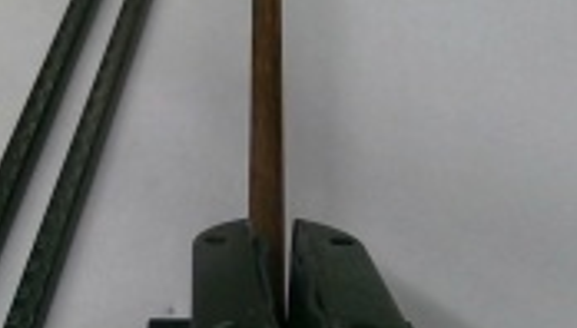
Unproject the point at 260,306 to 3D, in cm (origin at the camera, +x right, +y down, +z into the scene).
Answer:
(-0.3, 1.6, 7.9)

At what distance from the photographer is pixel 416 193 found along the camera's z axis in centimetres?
13.7

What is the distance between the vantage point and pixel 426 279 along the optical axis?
12.9 cm

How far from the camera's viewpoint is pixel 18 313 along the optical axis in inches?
4.69

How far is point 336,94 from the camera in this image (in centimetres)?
14.7

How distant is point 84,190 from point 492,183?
0.249 ft

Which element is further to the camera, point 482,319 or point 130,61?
point 130,61

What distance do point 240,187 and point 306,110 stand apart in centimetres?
2.2

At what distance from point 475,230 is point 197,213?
0.050 m

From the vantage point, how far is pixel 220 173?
0.448 ft

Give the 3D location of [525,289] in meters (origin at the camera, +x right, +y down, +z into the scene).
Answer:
(0.041, 0.022, 0.129)

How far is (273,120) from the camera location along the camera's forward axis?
13.9 cm

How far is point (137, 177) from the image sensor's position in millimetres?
135

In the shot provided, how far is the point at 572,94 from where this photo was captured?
15.0 centimetres
